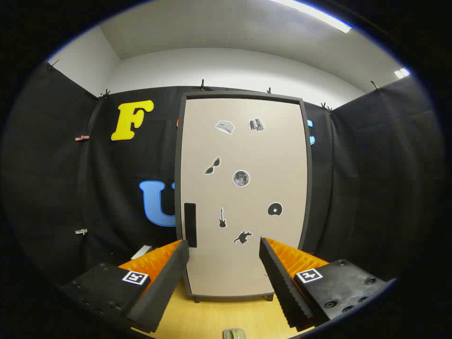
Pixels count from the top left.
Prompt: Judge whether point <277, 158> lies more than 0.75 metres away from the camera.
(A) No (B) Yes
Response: (A) No

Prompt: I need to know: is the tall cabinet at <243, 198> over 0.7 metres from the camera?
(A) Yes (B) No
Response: (B) No

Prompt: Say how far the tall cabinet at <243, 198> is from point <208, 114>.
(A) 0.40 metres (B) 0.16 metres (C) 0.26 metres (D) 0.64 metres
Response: (C) 0.26 metres

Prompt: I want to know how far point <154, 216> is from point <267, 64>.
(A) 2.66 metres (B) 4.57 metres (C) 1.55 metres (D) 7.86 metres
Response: (C) 1.55 metres

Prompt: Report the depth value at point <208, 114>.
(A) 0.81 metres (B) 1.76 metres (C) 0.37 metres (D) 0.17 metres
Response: (C) 0.37 metres

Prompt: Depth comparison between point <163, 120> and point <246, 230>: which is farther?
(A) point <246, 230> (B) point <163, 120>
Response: (B) point <163, 120>

